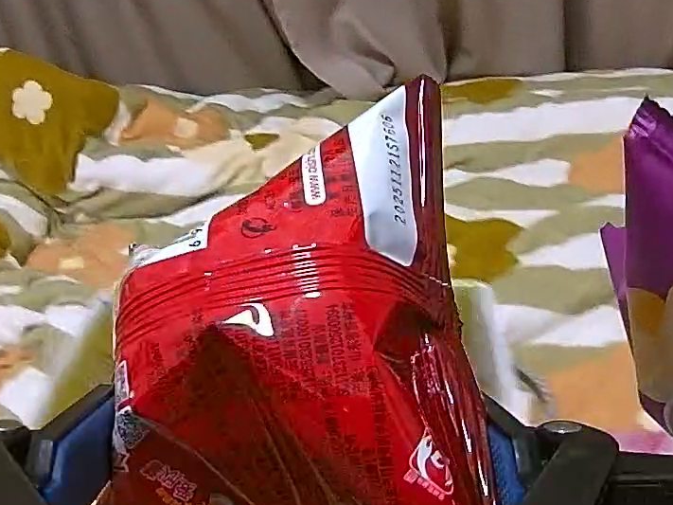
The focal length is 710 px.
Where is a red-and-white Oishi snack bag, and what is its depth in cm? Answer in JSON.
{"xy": [297, 396], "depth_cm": 11.4}
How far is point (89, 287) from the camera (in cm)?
91.5
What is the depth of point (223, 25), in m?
1.473
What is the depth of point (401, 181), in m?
0.142
